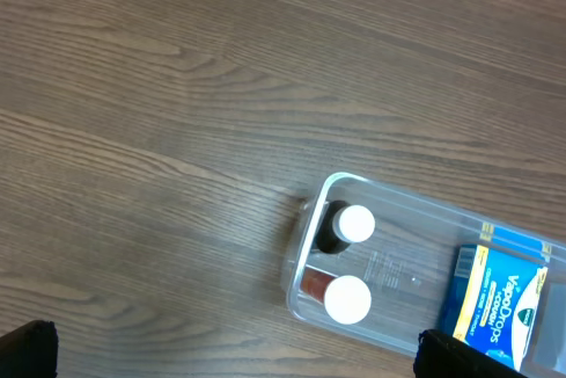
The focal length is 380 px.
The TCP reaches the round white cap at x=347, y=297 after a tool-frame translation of 8.2 centimeters right, 10.4 centimeters down and 14.6 centimeters forward.
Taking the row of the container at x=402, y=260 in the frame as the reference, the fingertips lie below it.
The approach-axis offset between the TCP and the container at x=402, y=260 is 28.4 centimeters.
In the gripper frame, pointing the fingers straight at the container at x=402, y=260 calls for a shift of 18.8 centimeters right and 16.5 centimeters down.
